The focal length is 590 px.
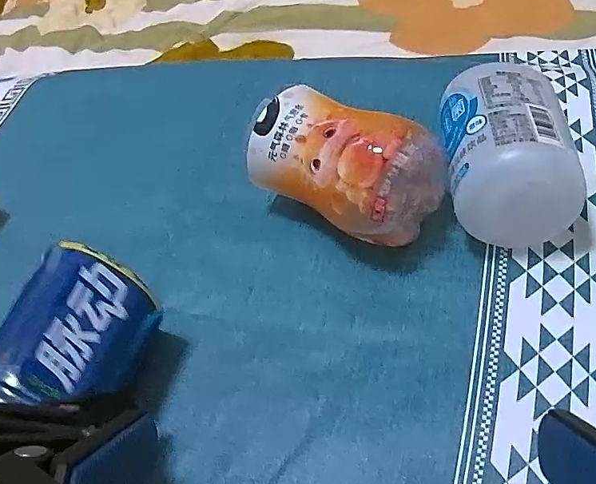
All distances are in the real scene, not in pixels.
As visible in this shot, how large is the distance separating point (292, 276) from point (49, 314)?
4.69 inches

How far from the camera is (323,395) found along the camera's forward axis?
24.8cm

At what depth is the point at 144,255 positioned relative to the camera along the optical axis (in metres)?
0.323

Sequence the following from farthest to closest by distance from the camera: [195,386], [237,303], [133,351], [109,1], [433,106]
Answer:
[109,1] > [433,106] > [237,303] > [195,386] > [133,351]

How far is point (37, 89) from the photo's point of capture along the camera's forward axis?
19.07 inches

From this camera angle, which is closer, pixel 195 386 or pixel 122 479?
pixel 122 479

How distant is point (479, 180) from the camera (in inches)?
9.61

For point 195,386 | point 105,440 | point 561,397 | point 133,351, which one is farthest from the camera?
point 195,386

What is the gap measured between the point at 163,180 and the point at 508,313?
0.219m

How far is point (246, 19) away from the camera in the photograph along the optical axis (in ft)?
2.781

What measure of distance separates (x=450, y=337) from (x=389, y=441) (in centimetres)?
5.4

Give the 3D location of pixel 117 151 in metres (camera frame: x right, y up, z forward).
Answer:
(-0.123, 0.062, 0.392)

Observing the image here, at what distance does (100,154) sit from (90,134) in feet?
0.105

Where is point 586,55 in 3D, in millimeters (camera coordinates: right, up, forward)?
(201, 135, 372)

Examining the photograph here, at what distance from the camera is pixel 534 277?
25.9 cm

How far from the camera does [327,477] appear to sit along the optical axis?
22.4cm

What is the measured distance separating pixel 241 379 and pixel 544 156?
0.536 ft

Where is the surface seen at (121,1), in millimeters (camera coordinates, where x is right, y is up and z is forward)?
(-338, 453, 1028)

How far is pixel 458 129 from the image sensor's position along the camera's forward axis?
0.263 meters

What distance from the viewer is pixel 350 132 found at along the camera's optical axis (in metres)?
0.260

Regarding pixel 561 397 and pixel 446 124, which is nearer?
pixel 561 397

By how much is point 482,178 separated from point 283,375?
0.398 ft

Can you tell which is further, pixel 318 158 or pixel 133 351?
pixel 318 158
